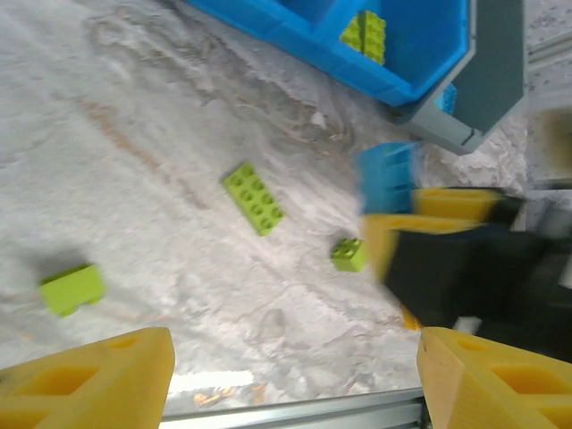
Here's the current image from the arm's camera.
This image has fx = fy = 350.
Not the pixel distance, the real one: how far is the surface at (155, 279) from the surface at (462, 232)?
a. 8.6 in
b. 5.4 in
a

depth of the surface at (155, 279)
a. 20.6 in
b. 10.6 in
b

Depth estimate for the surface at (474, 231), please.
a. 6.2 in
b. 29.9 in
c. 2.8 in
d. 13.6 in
a

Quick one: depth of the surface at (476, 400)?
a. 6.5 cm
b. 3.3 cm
a

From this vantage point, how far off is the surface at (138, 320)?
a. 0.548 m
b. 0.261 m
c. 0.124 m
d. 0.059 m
b

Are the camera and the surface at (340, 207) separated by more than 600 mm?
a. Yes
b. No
b

